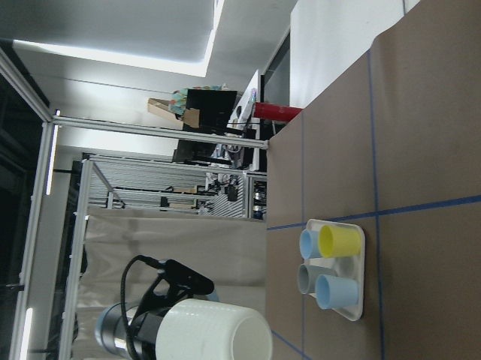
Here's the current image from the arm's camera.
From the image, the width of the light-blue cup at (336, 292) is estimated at 6.5 centimetres.
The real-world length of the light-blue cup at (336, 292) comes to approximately 9.4 centimetres.
